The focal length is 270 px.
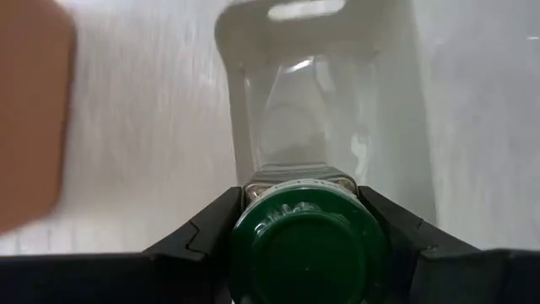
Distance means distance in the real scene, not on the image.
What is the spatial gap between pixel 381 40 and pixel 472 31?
80 mm

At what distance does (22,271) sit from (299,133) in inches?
9.40

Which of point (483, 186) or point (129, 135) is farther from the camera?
point (129, 135)

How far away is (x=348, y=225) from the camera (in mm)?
69

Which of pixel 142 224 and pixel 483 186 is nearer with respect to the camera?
pixel 483 186

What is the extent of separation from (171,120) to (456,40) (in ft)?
0.927

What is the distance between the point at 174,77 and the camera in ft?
0.911

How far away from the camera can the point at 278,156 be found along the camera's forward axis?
265 mm

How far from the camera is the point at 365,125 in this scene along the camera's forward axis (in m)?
0.256

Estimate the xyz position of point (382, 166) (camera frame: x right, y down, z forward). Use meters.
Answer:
(0.103, 0.011, 0.254)

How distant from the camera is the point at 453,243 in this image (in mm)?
62

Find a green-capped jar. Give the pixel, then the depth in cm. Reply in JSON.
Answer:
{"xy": [308, 246], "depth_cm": 6.8}

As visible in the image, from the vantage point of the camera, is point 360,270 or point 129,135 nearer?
point 360,270

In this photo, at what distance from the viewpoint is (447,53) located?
250 millimetres

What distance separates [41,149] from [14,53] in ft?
0.276

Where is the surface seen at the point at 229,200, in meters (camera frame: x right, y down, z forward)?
(-0.014, 0.015, 0.090)

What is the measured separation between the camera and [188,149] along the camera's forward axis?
0.275m

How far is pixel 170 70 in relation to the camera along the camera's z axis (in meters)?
0.278
